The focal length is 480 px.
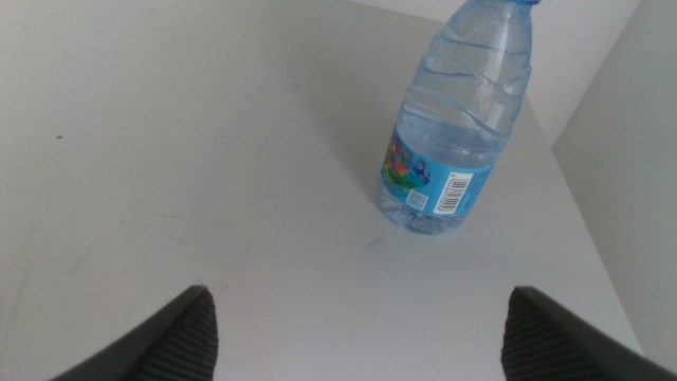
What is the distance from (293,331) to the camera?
24.1 cm

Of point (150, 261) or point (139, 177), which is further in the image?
point (139, 177)

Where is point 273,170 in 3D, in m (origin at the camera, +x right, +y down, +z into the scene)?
(-0.044, -0.013, 0.327)

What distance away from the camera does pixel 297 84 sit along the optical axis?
41.4 centimetres

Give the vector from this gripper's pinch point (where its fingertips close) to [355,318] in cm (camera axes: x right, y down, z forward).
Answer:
(0.3, 3.7, 13.6)

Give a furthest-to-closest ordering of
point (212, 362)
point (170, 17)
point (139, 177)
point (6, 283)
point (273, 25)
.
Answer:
point (273, 25), point (170, 17), point (139, 177), point (6, 283), point (212, 362)

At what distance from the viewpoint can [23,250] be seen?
0.244 metres

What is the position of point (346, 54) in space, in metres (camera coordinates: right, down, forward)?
(0.008, -0.133, 0.471)

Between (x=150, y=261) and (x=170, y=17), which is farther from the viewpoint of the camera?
(x=170, y=17)

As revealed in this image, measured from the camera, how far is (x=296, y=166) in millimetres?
334

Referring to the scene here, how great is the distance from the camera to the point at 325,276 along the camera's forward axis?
0.270m

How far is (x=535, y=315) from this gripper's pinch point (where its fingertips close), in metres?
0.039

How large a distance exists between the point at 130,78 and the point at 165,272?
0.188 meters

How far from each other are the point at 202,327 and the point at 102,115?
274mm

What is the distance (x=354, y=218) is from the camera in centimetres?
30.8

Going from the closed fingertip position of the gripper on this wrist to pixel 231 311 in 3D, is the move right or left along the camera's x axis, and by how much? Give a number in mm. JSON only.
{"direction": "left", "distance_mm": 61}

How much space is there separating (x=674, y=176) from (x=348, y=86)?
1.055 ft

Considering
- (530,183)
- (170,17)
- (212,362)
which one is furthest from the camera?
(170,17)

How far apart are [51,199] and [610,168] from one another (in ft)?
1.820

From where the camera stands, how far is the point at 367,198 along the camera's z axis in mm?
325

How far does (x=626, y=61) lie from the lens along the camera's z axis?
0.558 m

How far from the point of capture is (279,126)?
365 millimetres

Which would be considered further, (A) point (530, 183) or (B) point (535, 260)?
(A) point (530, 183)

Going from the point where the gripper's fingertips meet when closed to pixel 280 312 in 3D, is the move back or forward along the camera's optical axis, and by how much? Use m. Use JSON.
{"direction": "forward", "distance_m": 0.129}

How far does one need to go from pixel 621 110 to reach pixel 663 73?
0.220 feet

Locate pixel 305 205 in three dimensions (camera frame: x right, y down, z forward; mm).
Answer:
(-21, 11, 308)

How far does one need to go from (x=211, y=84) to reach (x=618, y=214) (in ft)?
1.470
